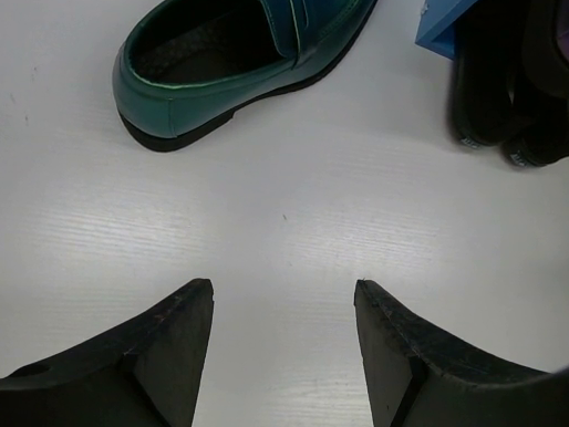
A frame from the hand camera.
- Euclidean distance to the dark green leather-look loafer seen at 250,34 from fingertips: 11.4 in
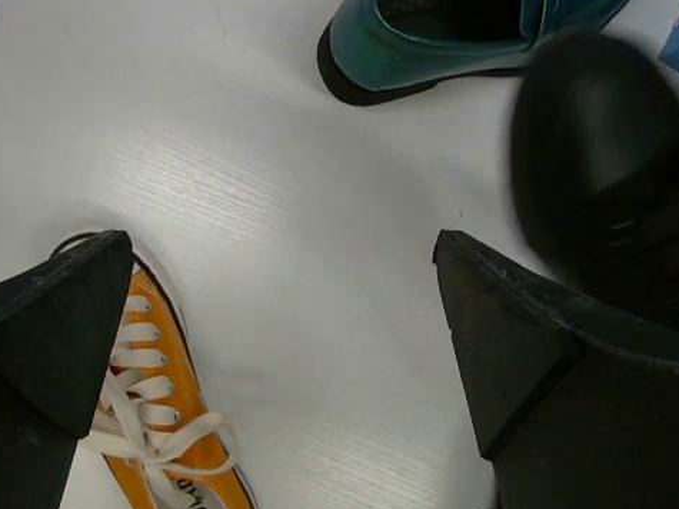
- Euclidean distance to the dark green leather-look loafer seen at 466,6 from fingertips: 12.8 in
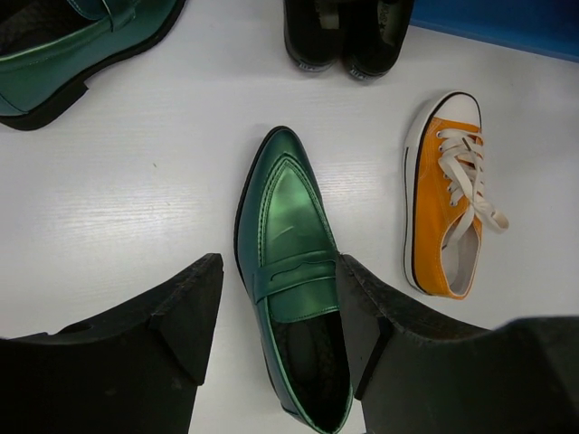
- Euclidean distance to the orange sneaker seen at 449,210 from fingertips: 11.7 in
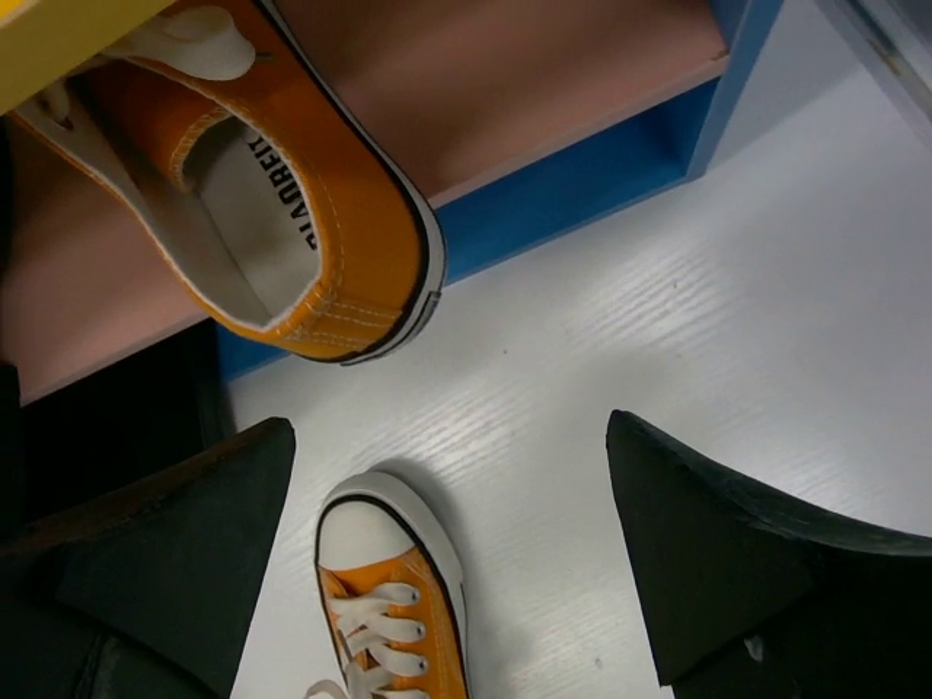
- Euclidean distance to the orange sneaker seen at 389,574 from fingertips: 7.5 in
